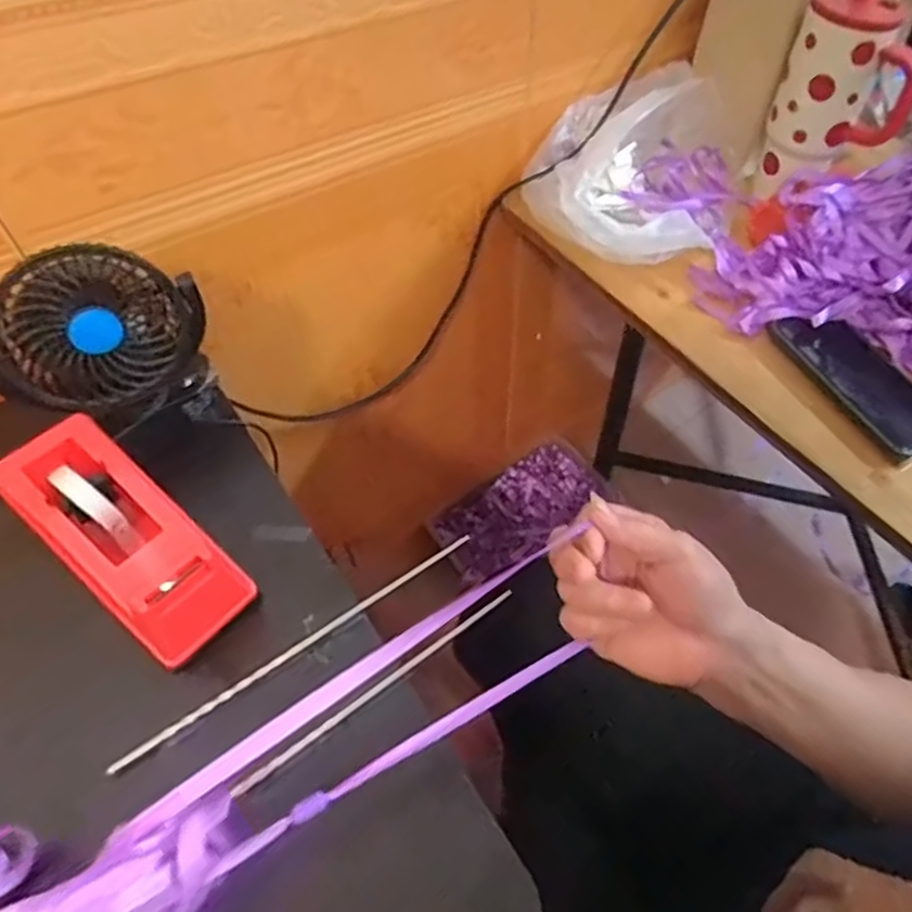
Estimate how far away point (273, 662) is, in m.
0.403
